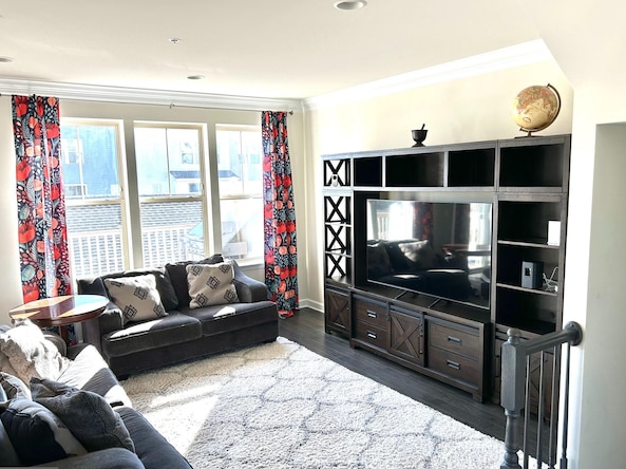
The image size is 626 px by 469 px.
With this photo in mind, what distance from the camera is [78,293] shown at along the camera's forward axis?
176 inches

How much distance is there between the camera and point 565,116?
11.1ft

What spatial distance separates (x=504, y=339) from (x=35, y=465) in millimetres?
2878

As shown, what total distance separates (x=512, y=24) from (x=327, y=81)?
81.0 inches

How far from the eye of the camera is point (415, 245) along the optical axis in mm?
4233

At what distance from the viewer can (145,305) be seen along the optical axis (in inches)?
173

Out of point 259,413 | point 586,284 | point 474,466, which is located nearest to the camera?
point 586,284

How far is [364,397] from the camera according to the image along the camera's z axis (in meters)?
3.63

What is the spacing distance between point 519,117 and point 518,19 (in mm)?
630

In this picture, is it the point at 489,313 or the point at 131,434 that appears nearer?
the point at 131,434

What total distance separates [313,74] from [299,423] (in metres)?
2.86

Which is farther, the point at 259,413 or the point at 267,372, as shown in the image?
the point at 267,372

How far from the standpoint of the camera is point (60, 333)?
14.0ft

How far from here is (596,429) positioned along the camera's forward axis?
240cm

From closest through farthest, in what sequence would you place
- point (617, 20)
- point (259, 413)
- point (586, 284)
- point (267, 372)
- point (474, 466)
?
1. point (617, 20)
2. point (586, 284)
3. point (474, 466)
4. point (259, 413)
5. point (267, 372)

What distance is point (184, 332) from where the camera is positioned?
14.1 feet

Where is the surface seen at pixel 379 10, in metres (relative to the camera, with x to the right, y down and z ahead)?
(0.36, -1.21, 2.66)

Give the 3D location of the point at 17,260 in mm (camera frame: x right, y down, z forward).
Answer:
(-2693, 236, 4484)

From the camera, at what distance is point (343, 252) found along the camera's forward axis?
517 cm

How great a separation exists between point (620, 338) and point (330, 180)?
10.5ft

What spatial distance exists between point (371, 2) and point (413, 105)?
210 centimetres

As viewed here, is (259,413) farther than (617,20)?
Yes

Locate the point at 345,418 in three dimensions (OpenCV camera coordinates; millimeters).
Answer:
(221, 1246, 3312)
